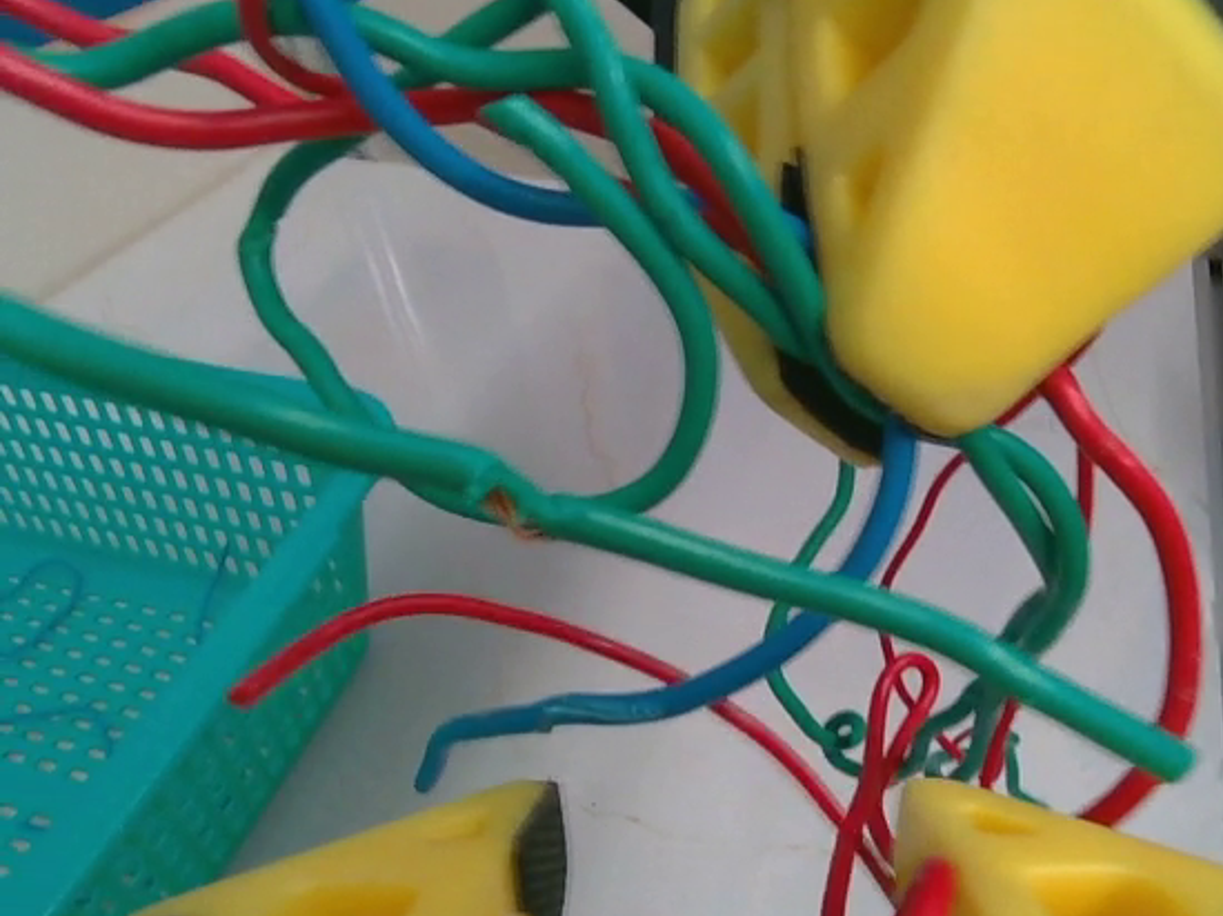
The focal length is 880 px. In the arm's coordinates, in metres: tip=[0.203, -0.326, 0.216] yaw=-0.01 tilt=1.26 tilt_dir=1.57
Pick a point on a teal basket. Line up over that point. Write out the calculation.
Teal basket: at (170, 545)
Where the gripper would land: below the picture
Offset right in the picture ≈ -0.249 m
Offset up in the picture ≈ 0.216 m
Picture right, in the arm's axes = (cos(yaw), sin(yaw)) = (cos(-0.01), sin(-0.01)) = (1.000, -0.010)
Picture up, in the arm's axes = (-sin(yaw), cos(yaw)) = (0.010, 1.000)
Move = offset right × picture right + offset up × picture up = -0.249 × (1.000, -0.010) + 0.216 × (0.010, 1.000) = (-0.247, 0.218) m
Goal = tip + move = (0.203, -0.326) + (-0.247, 0.218) = (-0.044, -0.108) m
Length of the move = √((-0.247)² + 0.218²) = 0.329 m
Lined up already (within 0.02 m)? 0.329 ≥ 0.02, so no
